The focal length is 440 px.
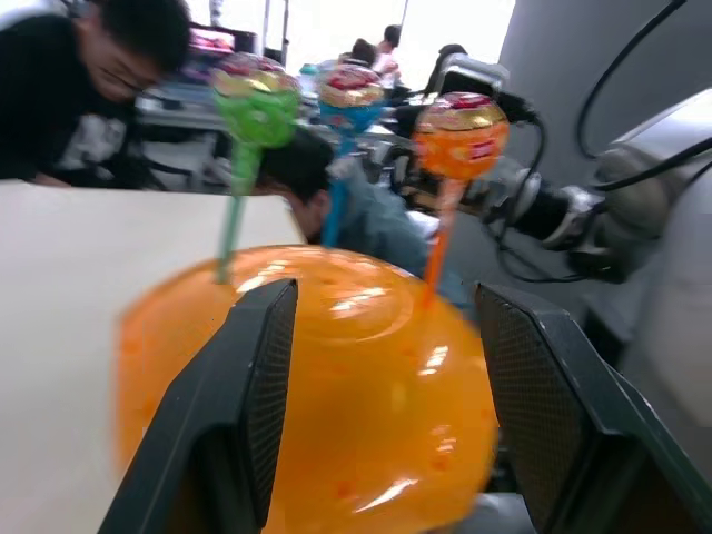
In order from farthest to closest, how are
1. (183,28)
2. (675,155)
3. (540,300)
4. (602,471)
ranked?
(183,28)
(675,155)
(540,300)
(602,471)

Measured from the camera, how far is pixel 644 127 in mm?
348

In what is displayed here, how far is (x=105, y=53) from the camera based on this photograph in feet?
2.882

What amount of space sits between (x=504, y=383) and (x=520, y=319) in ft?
0.041

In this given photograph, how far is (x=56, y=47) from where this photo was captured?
87.3 cm

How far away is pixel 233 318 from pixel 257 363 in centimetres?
1.3

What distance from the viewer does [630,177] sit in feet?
1.115

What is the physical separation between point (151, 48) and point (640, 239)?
918mm

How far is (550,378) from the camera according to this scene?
0.067 meters

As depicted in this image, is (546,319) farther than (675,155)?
No

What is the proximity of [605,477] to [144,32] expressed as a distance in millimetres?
1038

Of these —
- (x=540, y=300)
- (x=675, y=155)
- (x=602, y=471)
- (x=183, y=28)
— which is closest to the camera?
(x=602, y=471)

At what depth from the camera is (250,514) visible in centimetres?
6.7

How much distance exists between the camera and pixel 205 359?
0.069m

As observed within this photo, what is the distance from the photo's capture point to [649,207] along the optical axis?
1.106 feet

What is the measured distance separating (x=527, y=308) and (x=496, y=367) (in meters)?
0.014

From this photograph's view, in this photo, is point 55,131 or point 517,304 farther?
point 55,131

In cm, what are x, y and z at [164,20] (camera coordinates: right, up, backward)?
(-37.8, 48.9, -85.2)

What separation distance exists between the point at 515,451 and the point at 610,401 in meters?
0.021

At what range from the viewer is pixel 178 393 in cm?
6.5

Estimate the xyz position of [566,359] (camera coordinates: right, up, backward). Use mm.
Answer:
(32, -14, -67)

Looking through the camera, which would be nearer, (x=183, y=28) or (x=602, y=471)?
(x=602, y=471)

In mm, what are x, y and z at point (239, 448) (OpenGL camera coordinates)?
(-16, -25, -62)
